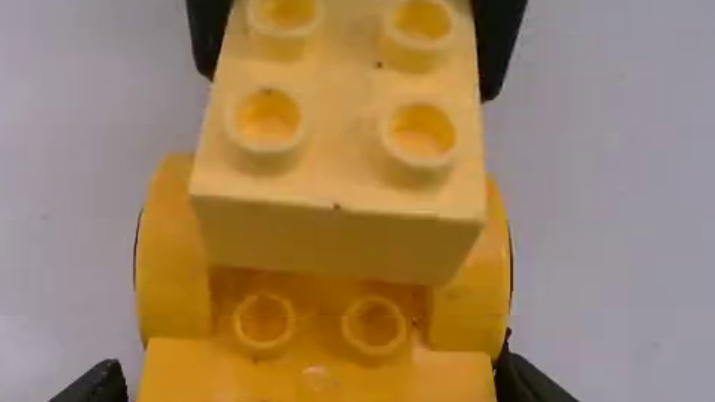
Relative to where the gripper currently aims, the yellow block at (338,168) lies 3mm right and 46mm up.
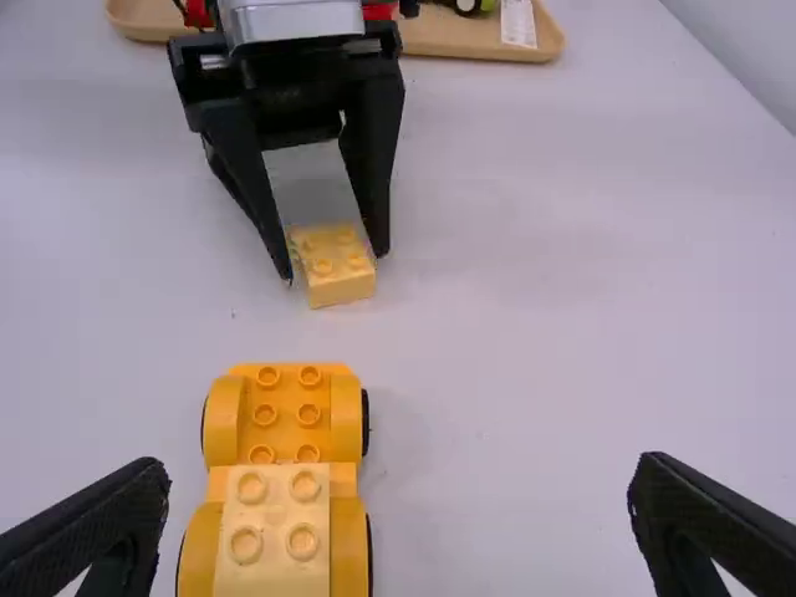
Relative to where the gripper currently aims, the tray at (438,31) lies 32mm right and 103mm up.
